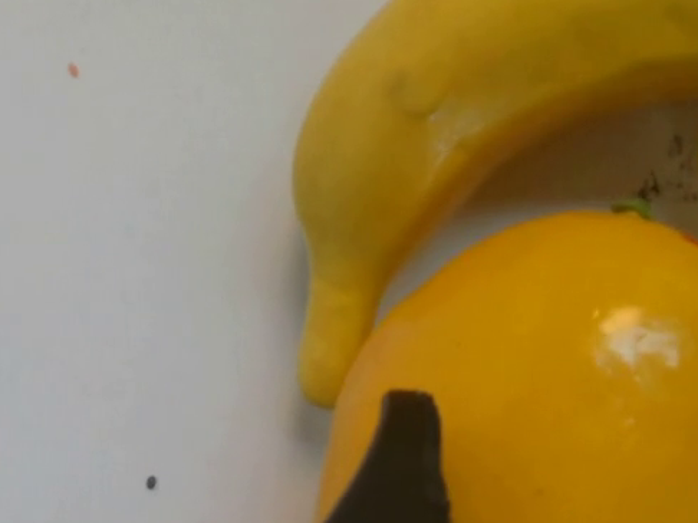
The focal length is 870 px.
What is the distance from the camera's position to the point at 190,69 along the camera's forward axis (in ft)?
0.68

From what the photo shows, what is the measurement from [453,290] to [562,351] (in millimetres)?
23

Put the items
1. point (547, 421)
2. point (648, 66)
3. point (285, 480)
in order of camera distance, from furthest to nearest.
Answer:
1. point (285, 480)
2. point (648, 66)
3. point (547, 421)

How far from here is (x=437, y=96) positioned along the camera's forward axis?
145 mm

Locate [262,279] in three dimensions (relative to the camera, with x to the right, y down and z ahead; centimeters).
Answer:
(-2.0, 0.4, 20.1)

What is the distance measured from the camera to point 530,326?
124 millimetres

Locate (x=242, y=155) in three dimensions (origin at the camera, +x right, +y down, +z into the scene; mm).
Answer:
(-25, -24, 203)

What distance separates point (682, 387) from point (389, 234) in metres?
0.06

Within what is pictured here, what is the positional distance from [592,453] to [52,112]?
0.16 meters

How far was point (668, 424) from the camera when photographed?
0.381 feet

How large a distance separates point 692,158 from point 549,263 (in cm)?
5.2

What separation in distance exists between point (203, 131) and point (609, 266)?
111 mm

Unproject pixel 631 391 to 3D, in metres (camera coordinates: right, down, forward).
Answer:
(0.038, 0.018, 0.117)

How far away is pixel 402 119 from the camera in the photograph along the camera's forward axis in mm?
148

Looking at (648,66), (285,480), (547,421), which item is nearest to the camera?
(547,421)

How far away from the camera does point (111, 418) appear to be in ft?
0.70

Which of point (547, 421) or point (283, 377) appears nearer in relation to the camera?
point (547, 421)

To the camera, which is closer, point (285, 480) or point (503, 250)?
point (503, 250)

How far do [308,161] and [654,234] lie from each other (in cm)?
6.2

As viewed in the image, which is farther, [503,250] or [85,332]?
[85,332]

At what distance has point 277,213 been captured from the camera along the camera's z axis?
0.655 ft

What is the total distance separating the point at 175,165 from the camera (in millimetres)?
209

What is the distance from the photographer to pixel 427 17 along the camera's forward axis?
0.14 m
